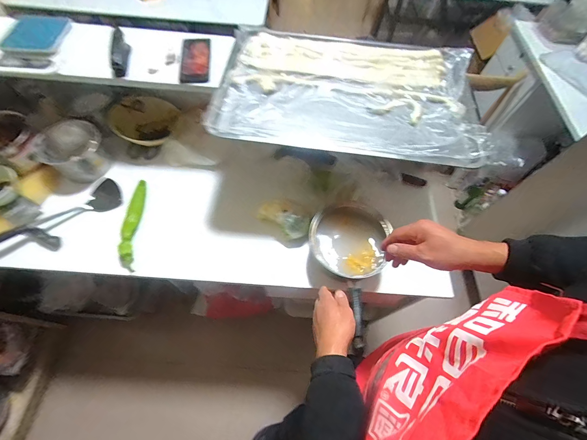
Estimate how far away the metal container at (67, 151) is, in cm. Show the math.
Edge pixels: (34, 155), (108, 155)
Physical span ≈ 20.5 cm
Apparent span = 108 - 34 = 74 px
Focal length ≈ 280 px
Depth = focal length * physical span / apparent span = 280 * 20.5 / 74 = 77.6 cm
